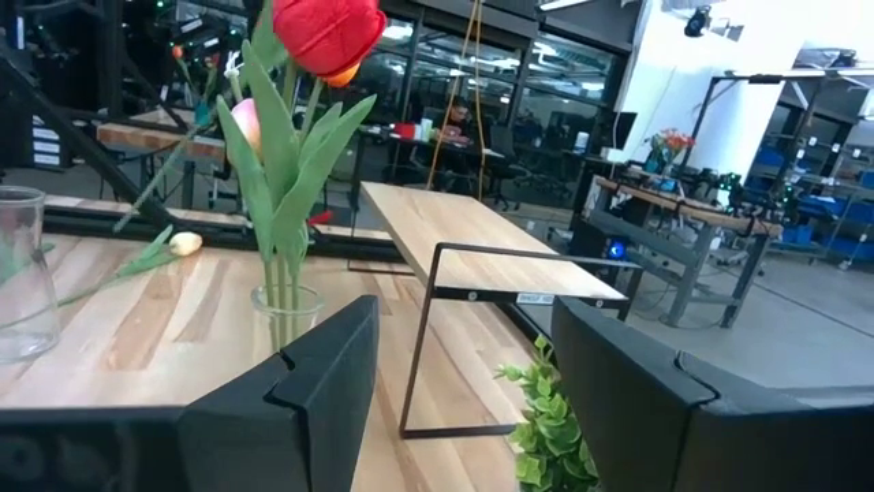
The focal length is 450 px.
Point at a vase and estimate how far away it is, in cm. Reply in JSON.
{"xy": [37, 305], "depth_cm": 41.1}
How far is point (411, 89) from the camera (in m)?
4.73
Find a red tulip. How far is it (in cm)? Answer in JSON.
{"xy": [329, 29], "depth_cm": 19.3}
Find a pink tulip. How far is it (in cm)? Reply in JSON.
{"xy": [243, 114], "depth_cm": 27.2}
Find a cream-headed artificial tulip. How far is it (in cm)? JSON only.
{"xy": [186, 241], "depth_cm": 64.7}
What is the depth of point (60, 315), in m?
0.45
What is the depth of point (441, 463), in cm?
37.5
